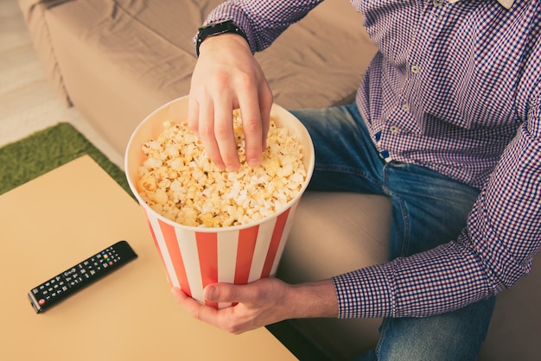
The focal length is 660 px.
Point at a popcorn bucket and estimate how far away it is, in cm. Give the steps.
Location: (223, 243)
Edges: (159, 108), (247, 282)
Size in the image = √((247 - 159)² + (282 - 108)²) = 195 px
Physical size ≈ 22.5 cm
Distance from the camera = focal length × physical size / size in the image = 660 × 22.5 / 195 = 76.2 cm
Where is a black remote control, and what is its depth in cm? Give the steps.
Location: (80, 275)
Edges: (31, 303), (130, 247)
Size in the image = √((130 - 31)² + (303 - 247)²) = 114 px
Physical size ≈ 15.3 cm
Distance from the camera = focal length × physical size / size in the image = 660 × 15.3 / 114 = 88.6 cm
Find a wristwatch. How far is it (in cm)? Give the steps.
Location: (218, 31)
Edges: (197, 37), (239, 28)
Size in the image = √((239 - 197)² + (37 - 28)²) = 43 px
Physical size ≈ 5.8 cm
Distance from the camera = focal length × physical size / size in the image = 660 × 5.8 / 43 = 89.0 cm
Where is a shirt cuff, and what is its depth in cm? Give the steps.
Location: (365, 293)
Edges: (338, 300), (391, 286)
Size in the image = √((391 - 338)² + (300 - 286)²) = 55 px
Physical size ≈ 7.0 cm
Distance from the camera = focal length × physical size / size in the image = 660 × 7.0 / 55 = 84.0 cm
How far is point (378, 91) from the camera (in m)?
1.06
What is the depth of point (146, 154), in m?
0.79
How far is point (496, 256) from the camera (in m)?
0.81
